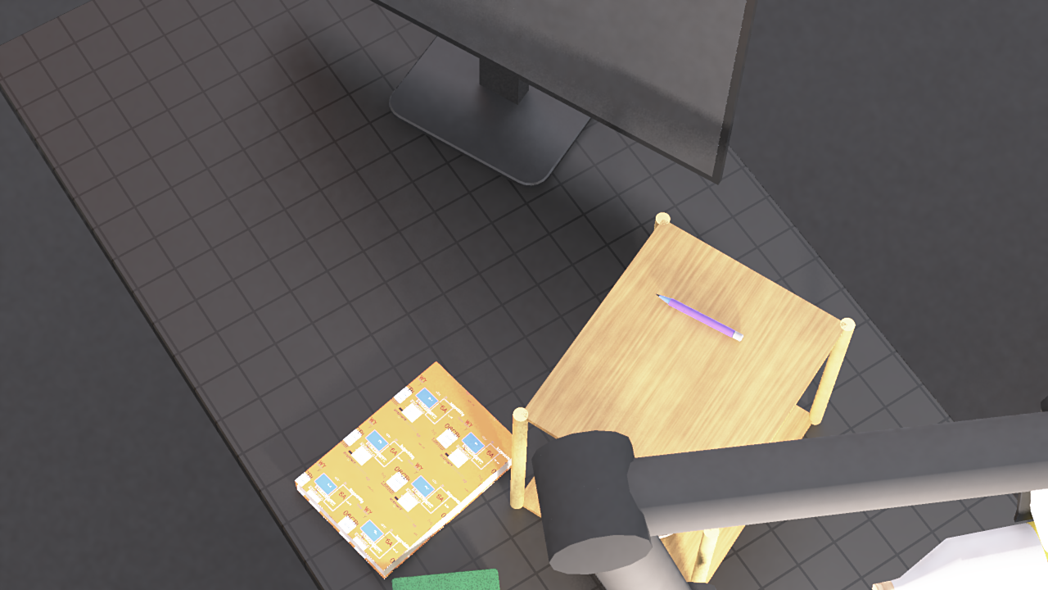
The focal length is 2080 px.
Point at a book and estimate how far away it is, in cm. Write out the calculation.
Position in the image: (408, 469)
Edge pixels: (338, 531), (480, 405)
Span in the image = √((480 - 338)² + (531 - 405)²) = 190 px
Physical span ≈ 21.1 cm
Distance = focal length × physical span / span in the image = 2080 × 21.1 / 190 = 231.0 cm
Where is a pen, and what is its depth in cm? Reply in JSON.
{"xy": [702, 318], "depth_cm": 211.5}
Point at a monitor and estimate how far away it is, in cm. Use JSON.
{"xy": [575, 74], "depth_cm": 235.3}
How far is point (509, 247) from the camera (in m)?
2.423
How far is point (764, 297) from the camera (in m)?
2.135
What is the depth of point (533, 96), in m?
2.509
